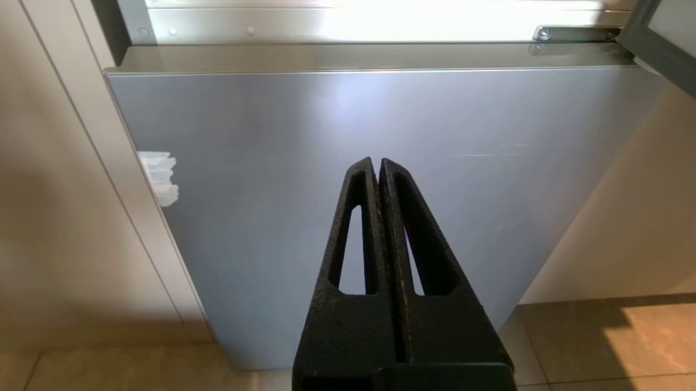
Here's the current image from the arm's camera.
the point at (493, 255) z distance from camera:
671 millimeters
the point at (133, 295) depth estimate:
807 millimeters
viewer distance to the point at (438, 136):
476 millimeters
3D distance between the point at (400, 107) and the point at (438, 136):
65 millimeters
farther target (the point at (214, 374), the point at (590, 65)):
the point at (214, 374)
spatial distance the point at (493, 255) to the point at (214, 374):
685 millimeters
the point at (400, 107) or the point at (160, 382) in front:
the point at (400, 107)
